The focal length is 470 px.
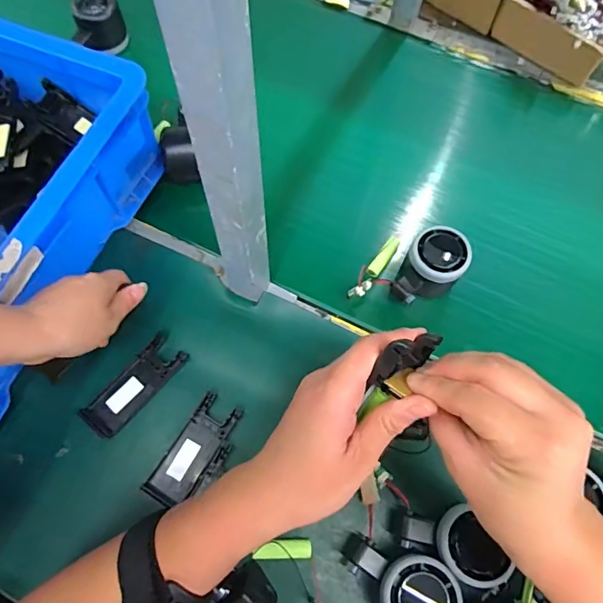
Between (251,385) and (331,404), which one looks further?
(251,385)

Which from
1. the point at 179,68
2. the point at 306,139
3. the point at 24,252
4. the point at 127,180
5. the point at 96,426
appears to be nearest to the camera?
the point at 179,68

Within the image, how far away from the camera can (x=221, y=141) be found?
264 mm

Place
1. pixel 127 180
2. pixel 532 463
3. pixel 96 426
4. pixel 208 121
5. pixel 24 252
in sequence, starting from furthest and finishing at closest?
pixel 127 180
pixel 96 426
pixel 24 252
pixel 208 121
pixel 532 463

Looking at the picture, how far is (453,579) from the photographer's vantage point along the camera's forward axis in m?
0.339

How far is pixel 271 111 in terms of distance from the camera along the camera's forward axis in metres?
0.552

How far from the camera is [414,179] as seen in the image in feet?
2.035

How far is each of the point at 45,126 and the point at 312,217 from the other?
0.964ft

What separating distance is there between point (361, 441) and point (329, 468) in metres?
0.022

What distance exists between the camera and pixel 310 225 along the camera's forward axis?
21.73 inches

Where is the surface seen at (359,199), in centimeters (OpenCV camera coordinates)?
(7.1, -12.5, 58.9)

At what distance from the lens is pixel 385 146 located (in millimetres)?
615

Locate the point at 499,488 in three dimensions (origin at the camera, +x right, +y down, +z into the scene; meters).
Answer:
(0.097, 0.091, 0.228)

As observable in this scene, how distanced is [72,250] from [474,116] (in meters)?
0.533

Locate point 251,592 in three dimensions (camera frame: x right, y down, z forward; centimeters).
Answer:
(-3.2, 18.5, 28.8)

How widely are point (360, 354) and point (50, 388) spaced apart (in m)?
0.317

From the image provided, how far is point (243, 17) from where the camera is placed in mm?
220

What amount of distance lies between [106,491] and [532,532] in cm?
37.3

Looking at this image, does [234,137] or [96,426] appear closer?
[234,137]

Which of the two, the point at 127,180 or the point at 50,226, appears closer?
the point at 50,226

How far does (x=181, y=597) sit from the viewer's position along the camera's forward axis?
0.844 ft

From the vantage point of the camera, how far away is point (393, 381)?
269mm

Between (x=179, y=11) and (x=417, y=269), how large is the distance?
0.327m
